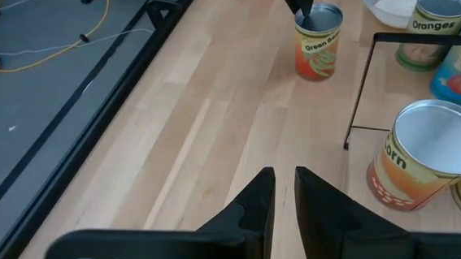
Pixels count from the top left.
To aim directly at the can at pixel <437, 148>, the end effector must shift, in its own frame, down.
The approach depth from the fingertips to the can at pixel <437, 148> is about 8.6 cm.
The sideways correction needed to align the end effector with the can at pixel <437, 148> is 12.6 cm to the right.
